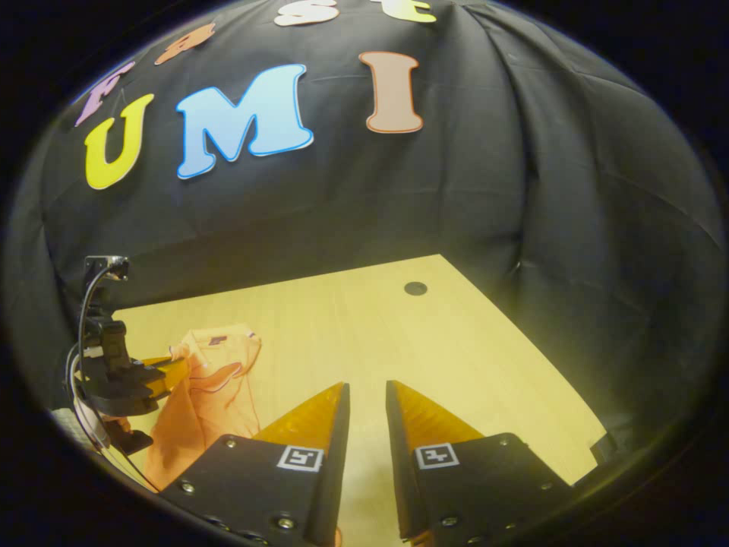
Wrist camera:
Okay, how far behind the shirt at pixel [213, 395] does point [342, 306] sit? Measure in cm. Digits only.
22.3

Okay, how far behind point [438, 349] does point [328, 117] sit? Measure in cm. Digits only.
8.0

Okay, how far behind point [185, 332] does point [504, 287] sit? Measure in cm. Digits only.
24.3

